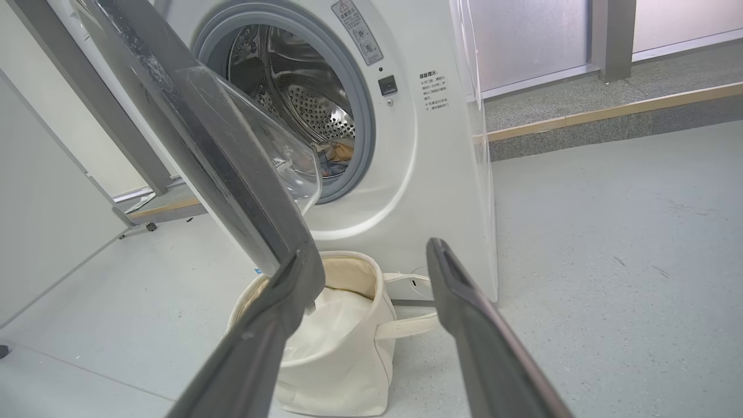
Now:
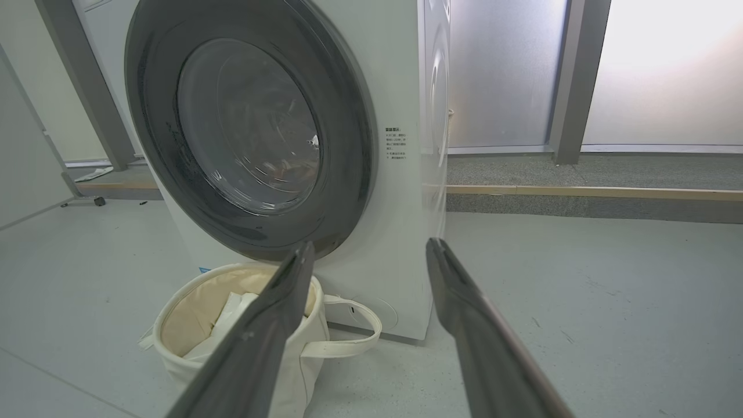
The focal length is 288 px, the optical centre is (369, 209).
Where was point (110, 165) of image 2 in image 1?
[152, 191]
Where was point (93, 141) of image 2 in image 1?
[131, 172]
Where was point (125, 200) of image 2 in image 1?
[173, 221]
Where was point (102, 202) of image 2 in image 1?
[153, 227]
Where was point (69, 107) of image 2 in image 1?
[101, 145]
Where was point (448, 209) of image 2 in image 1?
[492, 159]
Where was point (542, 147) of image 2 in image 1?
[584, 68]
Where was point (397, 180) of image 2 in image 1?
[442, 133]
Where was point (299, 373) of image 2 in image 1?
[376, 355]
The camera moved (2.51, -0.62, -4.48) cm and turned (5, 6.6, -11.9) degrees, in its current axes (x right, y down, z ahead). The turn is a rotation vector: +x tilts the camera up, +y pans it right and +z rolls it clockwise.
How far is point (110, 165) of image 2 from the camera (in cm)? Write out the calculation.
In image 1: (152, 191)
Lens distortion: small
Corrected for the turn = (152, 191) rotated by (-5, -6.6, 11.9) degrees = (104, 163)
Disparity in x = 104 - 110 = -6 px, too small to triangulate
Estimated depth ≈ 204.4 cm
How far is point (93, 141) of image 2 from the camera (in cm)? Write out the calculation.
In image 1: (131, 172)
Lens distortion: too large to triangulate
Estimated depth ≈ 201.1 cm
